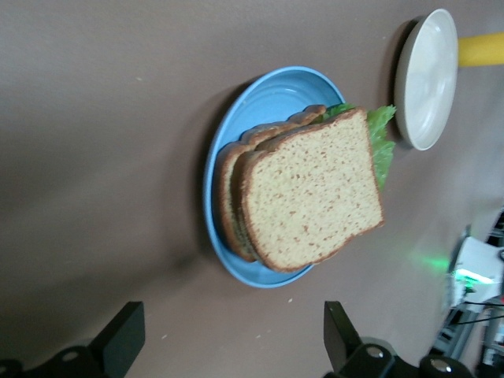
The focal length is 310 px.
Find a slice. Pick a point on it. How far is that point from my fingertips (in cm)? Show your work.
Where the fingertips would meet: pixel (235, 307), depth ≈ 16.4 cm
Slice: pixel (309, 194), depth ≈ 24.8 cm
Forward = object depth - fingertip depth = 24.8 - 16.4 = 8.4 cm
Right of the fingertips ≈ 5.4 cm
Down from the fingertips ≈ -6.0 cm
Distance = √(forward² + right² + down²) = √(8.4² + 5.4² + (-6.0)²) = 11.6 cm
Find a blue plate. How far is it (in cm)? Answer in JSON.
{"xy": [287, 90], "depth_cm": 26.4}
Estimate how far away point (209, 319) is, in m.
0.269
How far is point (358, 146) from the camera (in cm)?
26.9
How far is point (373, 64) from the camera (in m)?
0.372
